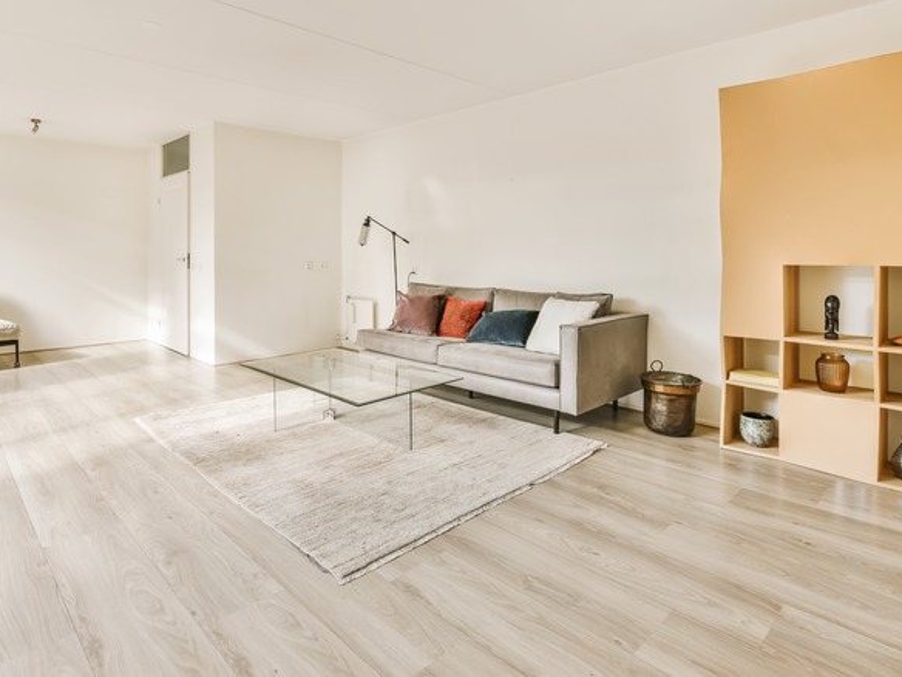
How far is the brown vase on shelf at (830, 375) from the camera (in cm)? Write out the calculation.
Endpoints: (832, 352), (833, 393)
Physical size ≈ 22.0 cm
Size in the image = √((833 - 832)² + (393 - 352)²) = 41 px
Focal length ≈ 570 px
Depth = focal length · physical size / size in the image = 570 · 22.0 / 41 = 305.9 cm
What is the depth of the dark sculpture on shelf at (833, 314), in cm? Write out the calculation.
Endpoints: (832, 294), (832, 340)
Physical size ≈ 25.0 cm
Size in the image = 340 - 294 = 46 px
Depth = focal length · physical size / size in the image = 570 · 25.0 / 46 = 309.8 cm
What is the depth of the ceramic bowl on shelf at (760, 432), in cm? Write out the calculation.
Endpoints: (739, 429), (777, 429)
Physical size ≈ 22.5 cm
Size in the image = 777 - 739 = 38 px
Depth = focal length · physical size / size in the image = 570 · 22.5 / 38 = 337.5 cm
